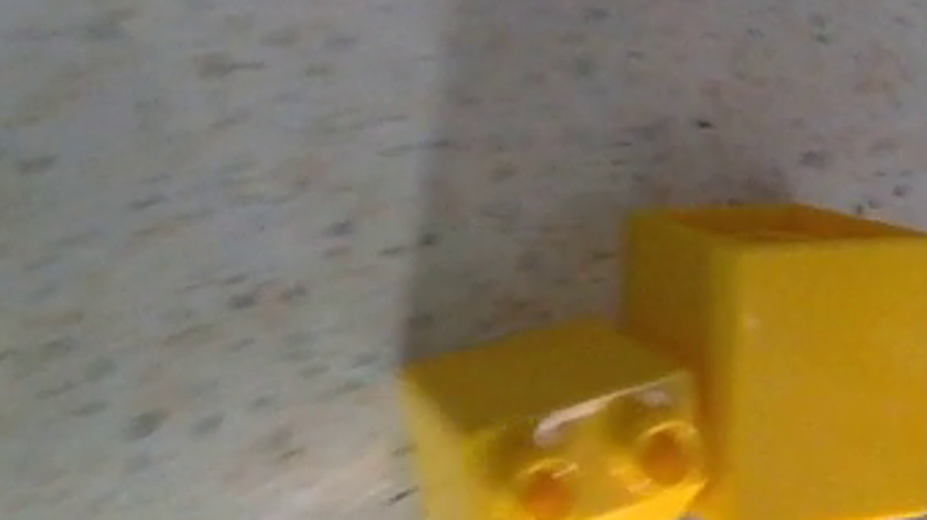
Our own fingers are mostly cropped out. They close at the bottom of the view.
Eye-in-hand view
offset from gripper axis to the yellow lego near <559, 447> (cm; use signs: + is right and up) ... [1, -2]
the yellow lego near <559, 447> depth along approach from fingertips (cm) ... 3
